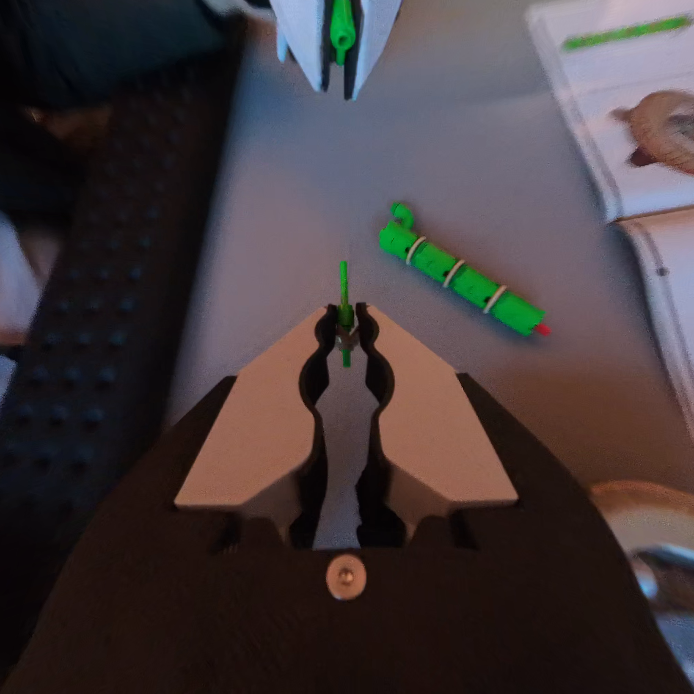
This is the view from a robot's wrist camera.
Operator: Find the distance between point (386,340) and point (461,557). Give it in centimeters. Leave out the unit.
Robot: 6.7
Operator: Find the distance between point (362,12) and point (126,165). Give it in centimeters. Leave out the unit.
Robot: 21.4
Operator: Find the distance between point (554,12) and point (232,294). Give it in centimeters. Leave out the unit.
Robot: 31.6
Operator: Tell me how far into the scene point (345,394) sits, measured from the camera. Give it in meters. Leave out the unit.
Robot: 0.191
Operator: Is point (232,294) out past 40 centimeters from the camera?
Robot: nope
